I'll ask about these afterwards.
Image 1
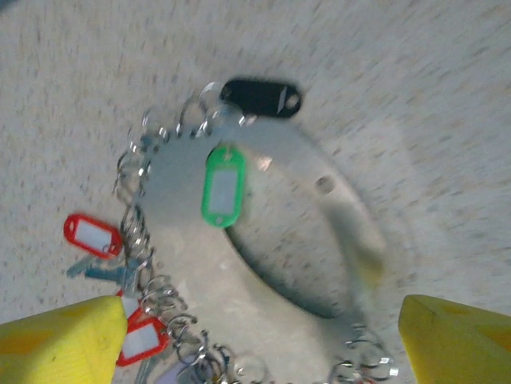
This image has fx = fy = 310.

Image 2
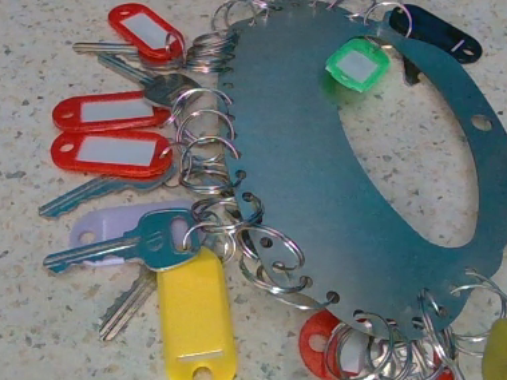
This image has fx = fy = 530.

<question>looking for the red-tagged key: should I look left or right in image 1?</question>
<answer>left</answer>
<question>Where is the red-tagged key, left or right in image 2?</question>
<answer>left</answer>
